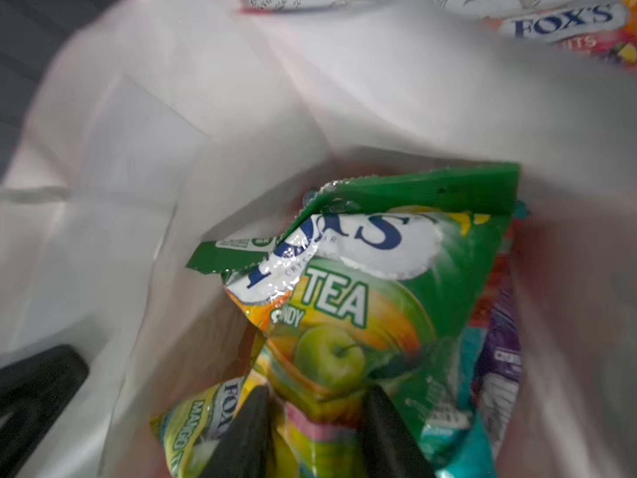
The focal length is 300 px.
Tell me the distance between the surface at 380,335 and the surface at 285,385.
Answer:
Estimated: 1.3 in.
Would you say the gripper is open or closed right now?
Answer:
Partly closed, with a gap between the fingers
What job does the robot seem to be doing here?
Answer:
It seems to be putting candy packets into a white bag or taking them out.
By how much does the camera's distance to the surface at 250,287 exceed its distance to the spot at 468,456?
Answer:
It's 1.8 in deeper.
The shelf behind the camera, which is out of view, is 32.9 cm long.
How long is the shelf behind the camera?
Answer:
32.9 cm
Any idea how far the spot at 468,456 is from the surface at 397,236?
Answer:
The distance is about 2.6 in.
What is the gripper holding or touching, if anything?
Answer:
It appears to be gripping a green Fox's tea candy packet.
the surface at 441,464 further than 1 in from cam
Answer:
yes
